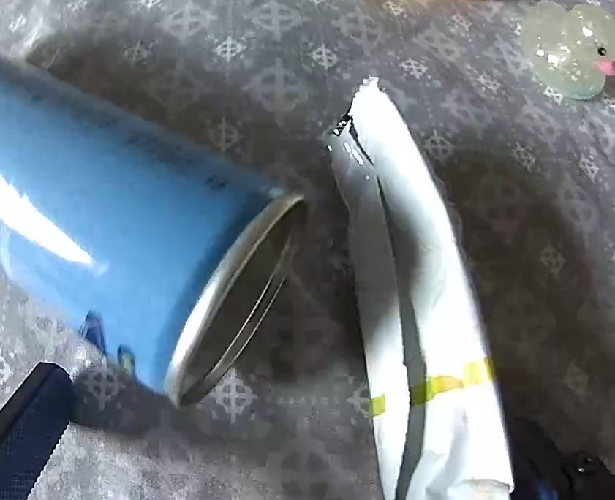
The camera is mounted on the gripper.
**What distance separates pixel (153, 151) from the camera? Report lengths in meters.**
Estimated at 0.082 meters.

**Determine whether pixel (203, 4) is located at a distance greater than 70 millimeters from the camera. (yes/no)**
yes

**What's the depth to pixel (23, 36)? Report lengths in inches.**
I'd say 6.0 inches.

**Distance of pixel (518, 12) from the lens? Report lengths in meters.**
Roughly 0.191 meters.

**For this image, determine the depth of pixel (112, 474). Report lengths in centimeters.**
I'd say 9.5 centimeters.

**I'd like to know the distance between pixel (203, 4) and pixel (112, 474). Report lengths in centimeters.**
It's about 17.2 centimeters.

